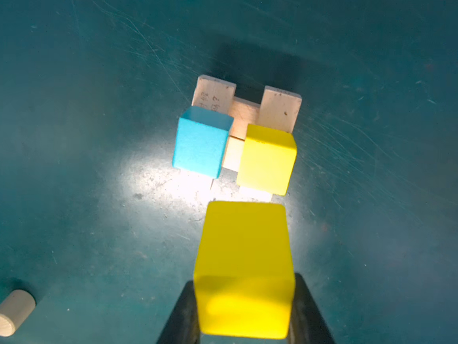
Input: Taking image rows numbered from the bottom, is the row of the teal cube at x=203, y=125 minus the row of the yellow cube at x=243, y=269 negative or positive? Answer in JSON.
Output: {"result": "positive"}
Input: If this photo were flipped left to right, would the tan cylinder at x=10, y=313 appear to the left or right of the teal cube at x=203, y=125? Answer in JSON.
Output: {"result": "right"}
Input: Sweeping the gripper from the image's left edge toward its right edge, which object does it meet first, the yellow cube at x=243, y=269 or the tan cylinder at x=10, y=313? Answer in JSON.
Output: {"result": "the tan cylinder"}
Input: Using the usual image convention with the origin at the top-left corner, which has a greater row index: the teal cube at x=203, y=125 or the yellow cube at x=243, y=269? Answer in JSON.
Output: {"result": "the yellow cube"}
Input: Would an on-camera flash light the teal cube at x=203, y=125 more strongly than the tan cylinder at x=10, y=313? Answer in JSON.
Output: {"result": "yes"}
